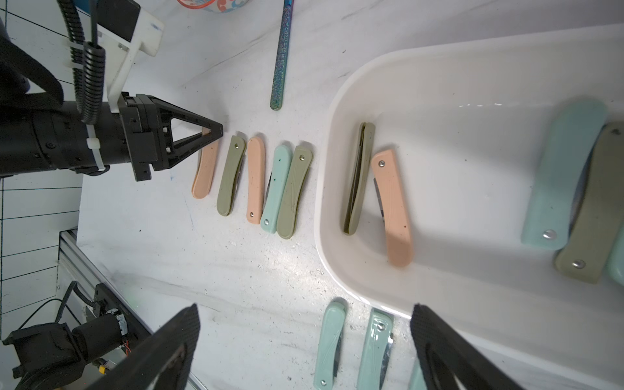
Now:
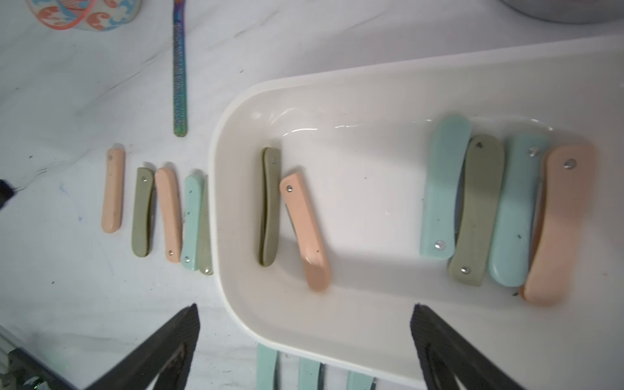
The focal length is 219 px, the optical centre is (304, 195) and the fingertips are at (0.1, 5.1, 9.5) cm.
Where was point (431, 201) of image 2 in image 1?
[544, 188]
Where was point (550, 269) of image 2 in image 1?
out of view
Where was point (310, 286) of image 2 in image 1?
[391, 261]
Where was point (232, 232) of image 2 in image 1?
[330, 195]
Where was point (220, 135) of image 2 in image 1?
[340, 101]
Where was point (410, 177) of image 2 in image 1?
[517, 164]
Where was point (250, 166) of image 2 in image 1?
[349, 138]
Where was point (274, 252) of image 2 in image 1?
[356, 223]
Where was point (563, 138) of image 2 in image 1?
out of view
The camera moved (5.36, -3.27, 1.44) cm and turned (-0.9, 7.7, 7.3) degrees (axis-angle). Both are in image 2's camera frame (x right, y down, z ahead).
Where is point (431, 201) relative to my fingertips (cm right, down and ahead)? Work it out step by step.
Same point in image 1: (544, 188)
Lens distortion: small
With the camera's turn undone = (544, 188) rotated by (0.9, -7.7, -7.3) degrees = (485, 161)
Parallax in x = 485 - 431 = 54 px
Pixels from centre = 485 - 304 = 181 px
Depth = (focal length · move right - pixels from centre · move ahead) / parallax = (219 · 5.36 - 181 · 1.44) / 54 = (1173.84 - 260.64) / 54 = 913.2 / 54 = 16.9 cm
Right of the camera = (x - centre x) · depth / focal length = (431 - 304) · 16.9 / 219 = 9.8 cm
Down from the camera = (y - centre y) · depth / focal length = (201 - 195) · 16.9 / 219 = 0.5 cm
Offset = (right, down, depth) - fingertips = (9.8, 0.5, 16.9) - (0.1, 5.1, 9.5) = (9.7, -4.6, 7.4) cm
Between the fingers? no
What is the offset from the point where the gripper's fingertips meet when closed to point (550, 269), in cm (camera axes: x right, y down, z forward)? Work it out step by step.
Same point in image 1: out of view, so can't triangulate
Depth ≈ 14.4 cm
Right of the camera ≈ 16.2 cm
Down from the camera ≈ 4.6 cm
Offset = (right, down, depth) - fingertips = (16.2, 4.6, 14.4) - (0.1, 5.1, 9.5) = (16.1, -0.5, 4.9) cm
Between the fingers? no
